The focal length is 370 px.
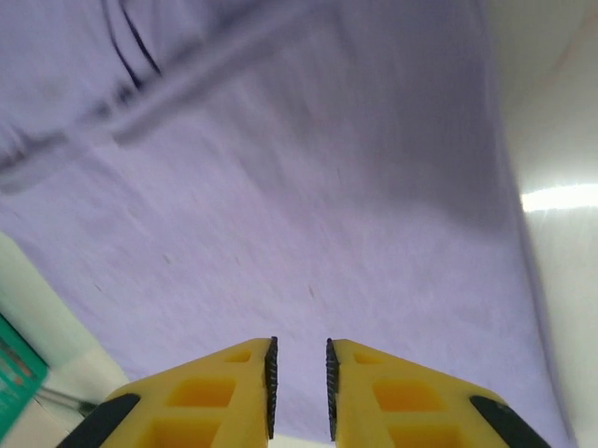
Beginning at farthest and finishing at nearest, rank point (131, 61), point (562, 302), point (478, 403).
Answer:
point (131, 61) > point (562, 302) > point (478, 403)

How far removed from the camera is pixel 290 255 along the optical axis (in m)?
0.158

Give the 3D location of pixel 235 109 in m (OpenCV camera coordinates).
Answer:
(-0.022, -0.040, 0.129)

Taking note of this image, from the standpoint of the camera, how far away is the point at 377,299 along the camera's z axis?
5.87 inches

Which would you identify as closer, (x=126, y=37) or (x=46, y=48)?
(x=126, y=37)

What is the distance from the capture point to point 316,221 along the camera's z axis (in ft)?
0.463

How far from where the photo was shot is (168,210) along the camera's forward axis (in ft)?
0.586

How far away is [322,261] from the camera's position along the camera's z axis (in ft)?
0.496

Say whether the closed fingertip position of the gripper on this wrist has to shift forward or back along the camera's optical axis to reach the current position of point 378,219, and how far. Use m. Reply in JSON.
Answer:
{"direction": "forward", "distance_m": 0.034}

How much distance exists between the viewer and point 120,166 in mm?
177

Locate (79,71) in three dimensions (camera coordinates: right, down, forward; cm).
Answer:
(-9.2, -6.5, 15.3)

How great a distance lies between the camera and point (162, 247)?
0.653 ft

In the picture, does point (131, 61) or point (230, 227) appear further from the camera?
point (230, 227)

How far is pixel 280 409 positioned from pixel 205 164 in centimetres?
17.7

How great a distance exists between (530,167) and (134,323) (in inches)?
10.63

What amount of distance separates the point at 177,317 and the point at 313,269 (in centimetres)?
12.3

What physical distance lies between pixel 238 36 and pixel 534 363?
0.502ft

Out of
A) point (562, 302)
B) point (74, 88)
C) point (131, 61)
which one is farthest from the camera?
point (74, 88)

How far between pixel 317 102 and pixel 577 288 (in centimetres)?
9.8

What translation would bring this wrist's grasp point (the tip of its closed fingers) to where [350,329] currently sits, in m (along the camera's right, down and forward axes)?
(0.023, 0.014, 0.073)

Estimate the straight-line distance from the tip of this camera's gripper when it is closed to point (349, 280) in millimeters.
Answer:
61

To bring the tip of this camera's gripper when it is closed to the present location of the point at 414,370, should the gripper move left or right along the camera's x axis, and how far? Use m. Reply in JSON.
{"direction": "right", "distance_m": 0.022}

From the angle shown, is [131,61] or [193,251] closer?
[131,61]

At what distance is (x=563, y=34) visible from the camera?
0.081m

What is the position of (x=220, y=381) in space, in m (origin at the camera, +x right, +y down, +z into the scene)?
(-0.015, 0.030, 0.071)

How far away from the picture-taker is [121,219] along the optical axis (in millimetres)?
203
